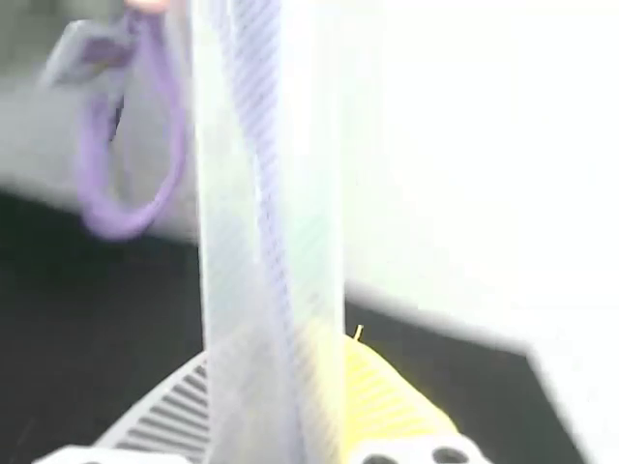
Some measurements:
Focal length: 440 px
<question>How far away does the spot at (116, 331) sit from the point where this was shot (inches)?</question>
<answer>The camera is 15.2 inches from the spot at (116, 331).</answer>
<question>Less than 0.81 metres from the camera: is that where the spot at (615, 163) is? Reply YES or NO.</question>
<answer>YES</answer>
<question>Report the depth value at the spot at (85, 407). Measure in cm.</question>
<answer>Somewhere near 32.7 centimetres.</answer>
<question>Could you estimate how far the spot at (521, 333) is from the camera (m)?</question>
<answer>Depth: 0.724 metres.</answer>
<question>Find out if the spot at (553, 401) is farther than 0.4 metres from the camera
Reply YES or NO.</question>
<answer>YES</answer>
